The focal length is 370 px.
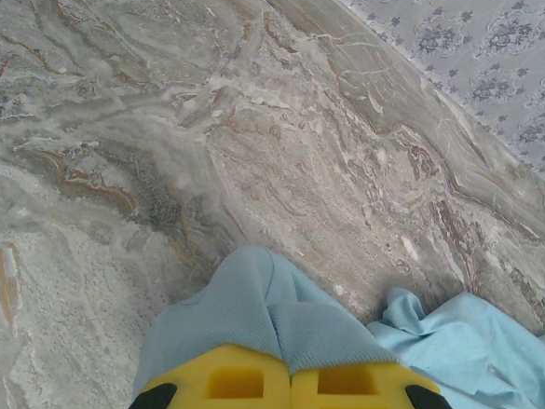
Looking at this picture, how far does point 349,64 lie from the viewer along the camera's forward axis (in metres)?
0.444

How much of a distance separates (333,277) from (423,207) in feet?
0.540

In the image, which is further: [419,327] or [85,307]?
[419,327]

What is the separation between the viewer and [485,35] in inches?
18.14

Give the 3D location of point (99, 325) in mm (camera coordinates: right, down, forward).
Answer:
(-120, 84, 254)

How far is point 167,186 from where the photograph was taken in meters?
0.302

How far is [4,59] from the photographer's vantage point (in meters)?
0.273

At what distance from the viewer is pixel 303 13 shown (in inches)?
16.96

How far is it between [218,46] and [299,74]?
93 mm

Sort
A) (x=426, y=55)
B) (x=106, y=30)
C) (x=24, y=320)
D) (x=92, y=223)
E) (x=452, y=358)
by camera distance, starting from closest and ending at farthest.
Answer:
(x=24, y=320) → (x=92, y=223) → (x=106, y=30) → (x=452, y=358) → (x=426, y=55)

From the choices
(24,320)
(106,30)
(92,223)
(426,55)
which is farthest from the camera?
(426,55)

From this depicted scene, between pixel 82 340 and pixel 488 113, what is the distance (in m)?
0.603

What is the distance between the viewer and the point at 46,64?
28.4cm

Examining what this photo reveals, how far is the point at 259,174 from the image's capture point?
13.57 inches

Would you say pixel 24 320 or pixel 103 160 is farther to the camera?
pixel 103 160

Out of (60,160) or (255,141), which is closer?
(60,160)

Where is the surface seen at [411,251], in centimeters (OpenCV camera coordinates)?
(15.8, 5.3, 40.9)

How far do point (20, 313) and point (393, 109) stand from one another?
0.431 m

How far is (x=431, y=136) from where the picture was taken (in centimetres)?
48.2

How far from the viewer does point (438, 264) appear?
0.423 meters

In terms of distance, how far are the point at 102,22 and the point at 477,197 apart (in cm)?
48.7

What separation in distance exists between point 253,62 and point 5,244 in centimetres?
26.8

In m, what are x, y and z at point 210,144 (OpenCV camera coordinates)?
(-0.055, -0.053, 0.330)
